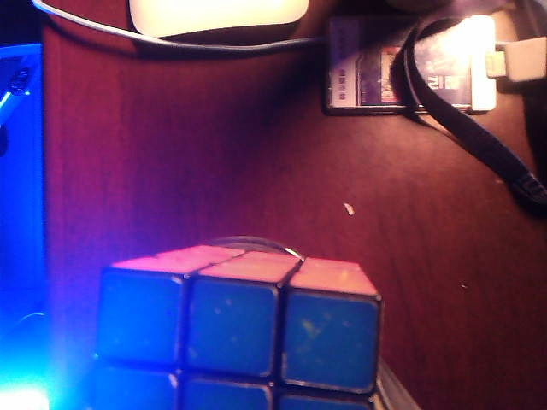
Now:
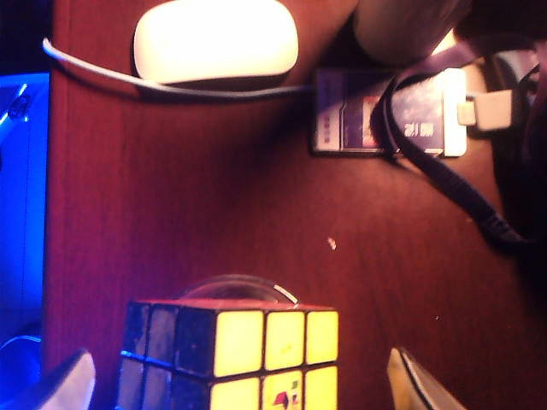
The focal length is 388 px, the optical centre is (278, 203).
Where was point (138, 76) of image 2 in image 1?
[135, 30]
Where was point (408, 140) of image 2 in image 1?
[431, 94]
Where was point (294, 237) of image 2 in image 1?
[308, 203]
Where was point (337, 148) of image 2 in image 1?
[353, 104]
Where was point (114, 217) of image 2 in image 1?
[115, 184]
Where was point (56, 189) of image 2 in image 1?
[53, 154]
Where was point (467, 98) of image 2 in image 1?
[497, 48]
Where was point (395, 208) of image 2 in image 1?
[417, 170]
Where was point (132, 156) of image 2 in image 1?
[132, 118]
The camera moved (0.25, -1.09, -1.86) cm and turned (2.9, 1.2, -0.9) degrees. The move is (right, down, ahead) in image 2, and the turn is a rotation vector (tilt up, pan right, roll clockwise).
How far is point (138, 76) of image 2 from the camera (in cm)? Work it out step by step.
In image 1: (135, 30)
Lens distortion: small
With the camera's turn undone = (135, 30) rotated by (-2.9, -1.2, 0.9) degrees = (131, 50)
Disparity in y = 50 − 76 = -26 px
Pixels from centre = 50 − 203 = -153 px
Depth = (focal length × move down − pixels from centre × move ahead) ÷ disparity = (388 × (-1.09) − (-153) × (-1.86)) ÷ (-26) = (-422.92 − 284.58) ÷ (-26) = -707.5 ÷ (-26) = 27.2 cm
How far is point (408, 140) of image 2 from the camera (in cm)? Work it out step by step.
In image 1: (431, 94)
Lens distortion: small
With the camera's turn undone = (431, 94) rotated by (-2.9, -1.2, 0.9) degrees = (421, 118)
Disparity in y = 118 − 140 = -22 px
Pixels from centre = 118 − 203 = -85 px
Depth = (focal length × move down − pixels from centre × move ahead) ÷ disparity = (388 × (-1.09) − (-85) × (-1.86)) ÷ (-22) = (-422.92 − 158.1) ÷ (-22) = -581.02 ÷ (-22) = 26.4 cm
